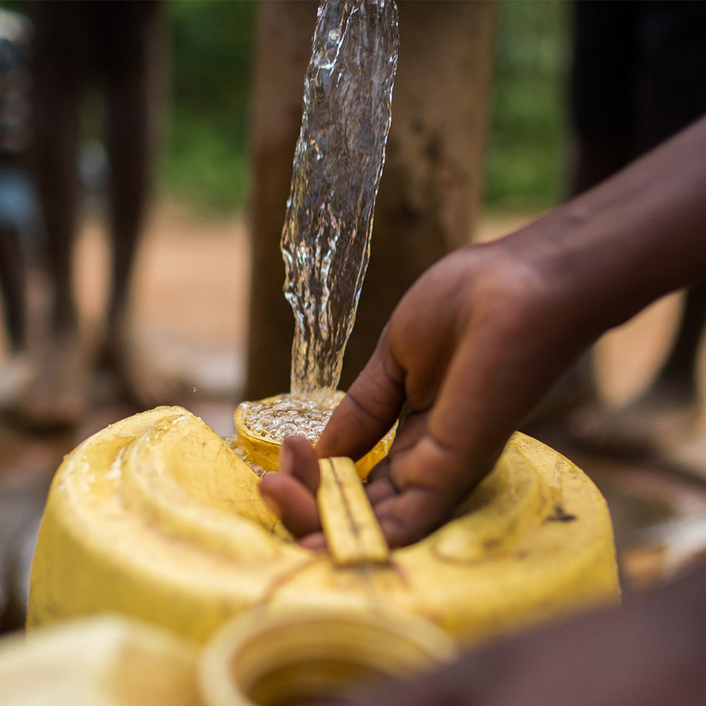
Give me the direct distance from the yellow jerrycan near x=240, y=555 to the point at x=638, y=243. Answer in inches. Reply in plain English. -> Measured in 3D, the distance from the yellow jerrycan near x=240, y=555 to the point at x=638, y=243 is 8.6 inches.
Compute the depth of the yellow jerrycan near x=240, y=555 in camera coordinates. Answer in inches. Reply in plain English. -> From the lens, the yellow jerrycan near x=240, y=555 is about 20.0 inches away.
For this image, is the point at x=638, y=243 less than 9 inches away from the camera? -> No.
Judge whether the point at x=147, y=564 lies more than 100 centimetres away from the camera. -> No.
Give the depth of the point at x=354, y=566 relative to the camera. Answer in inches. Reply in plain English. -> The distance from the camera to the point at x=354, y=566 is 19.8 inches.
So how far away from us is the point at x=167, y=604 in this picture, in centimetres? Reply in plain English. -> Looking through the camera, the point at x=167, y=604 is about 48.8 centimetres away.
